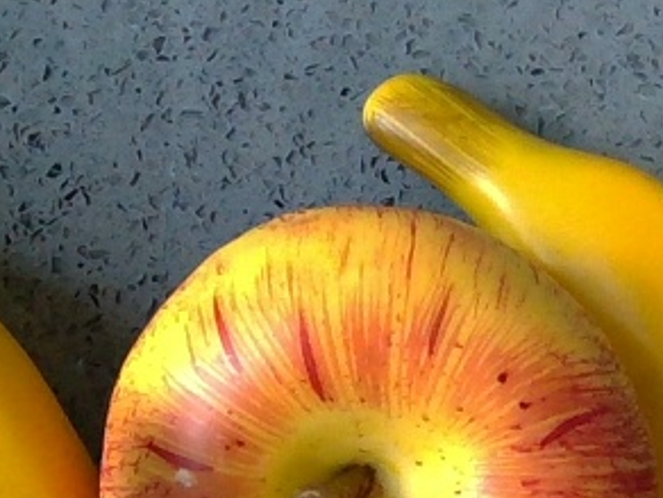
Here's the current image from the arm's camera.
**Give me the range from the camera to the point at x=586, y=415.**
10.6 centimeters

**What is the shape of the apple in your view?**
It is round, with a dip around the stem.

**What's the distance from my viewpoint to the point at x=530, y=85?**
18.5 centimeters

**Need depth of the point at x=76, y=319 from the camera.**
16.3 centimeters

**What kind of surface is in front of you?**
It is a grey, speckled surface that looks like a stone countertop.

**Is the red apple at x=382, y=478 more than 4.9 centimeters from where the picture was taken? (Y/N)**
Y

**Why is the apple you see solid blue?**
The apple isn't blue; it is yellow with red streaks.

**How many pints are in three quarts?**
Six pints.

